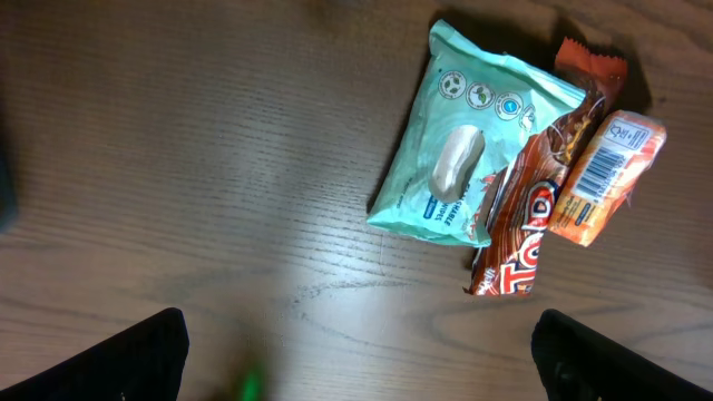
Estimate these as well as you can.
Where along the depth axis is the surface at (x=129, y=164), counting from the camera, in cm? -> approximately 22.8 centimeters
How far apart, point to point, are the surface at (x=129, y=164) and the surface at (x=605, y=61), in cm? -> approximately 28.8 centimeters
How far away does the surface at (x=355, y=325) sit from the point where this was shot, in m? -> approximately 0.302 meters
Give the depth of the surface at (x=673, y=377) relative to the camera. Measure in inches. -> approximately 2.4 inches
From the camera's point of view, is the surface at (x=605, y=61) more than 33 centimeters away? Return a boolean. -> false
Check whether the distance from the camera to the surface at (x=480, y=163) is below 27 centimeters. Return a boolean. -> true
